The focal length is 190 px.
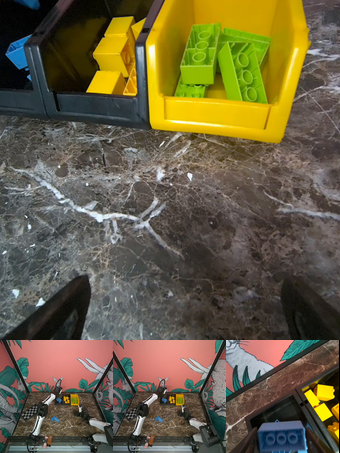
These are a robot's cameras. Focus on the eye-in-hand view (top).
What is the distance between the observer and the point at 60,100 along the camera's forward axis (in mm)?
216

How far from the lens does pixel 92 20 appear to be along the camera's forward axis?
253 millimetres

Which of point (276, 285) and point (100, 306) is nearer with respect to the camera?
point (276, 285)

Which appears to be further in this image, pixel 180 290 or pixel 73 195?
pixel 73 195

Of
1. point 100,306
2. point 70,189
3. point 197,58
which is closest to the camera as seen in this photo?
point 100,306

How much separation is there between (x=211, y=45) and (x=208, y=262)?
0.197 m

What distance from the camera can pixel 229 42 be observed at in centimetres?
18.4

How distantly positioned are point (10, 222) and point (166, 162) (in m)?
0.173

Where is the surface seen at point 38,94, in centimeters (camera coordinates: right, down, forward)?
(-13.8, -7.5, 21.8)

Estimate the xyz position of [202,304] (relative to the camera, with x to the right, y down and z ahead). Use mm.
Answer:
(25, 95, 142)

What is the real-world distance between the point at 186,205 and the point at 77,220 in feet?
0.354

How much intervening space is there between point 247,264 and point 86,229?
0.148m

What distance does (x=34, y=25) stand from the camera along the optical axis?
1.028ft

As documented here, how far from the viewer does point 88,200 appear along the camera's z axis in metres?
0.204

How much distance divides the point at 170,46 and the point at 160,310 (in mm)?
215

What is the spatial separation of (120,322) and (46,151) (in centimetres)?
19.7

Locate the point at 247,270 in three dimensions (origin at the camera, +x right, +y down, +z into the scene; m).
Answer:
(0.061, 0.074, 0.145)

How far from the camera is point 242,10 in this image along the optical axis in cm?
23.1

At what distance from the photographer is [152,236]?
173mm

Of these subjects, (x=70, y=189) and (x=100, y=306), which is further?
(x=70, y=189)

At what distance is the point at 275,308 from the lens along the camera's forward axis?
131 mm

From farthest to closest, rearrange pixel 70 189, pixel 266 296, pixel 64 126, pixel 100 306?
pixel 64 126, pixel 70 189, pixel 100 306, pixel 266 296

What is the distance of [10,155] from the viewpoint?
0.843 ft
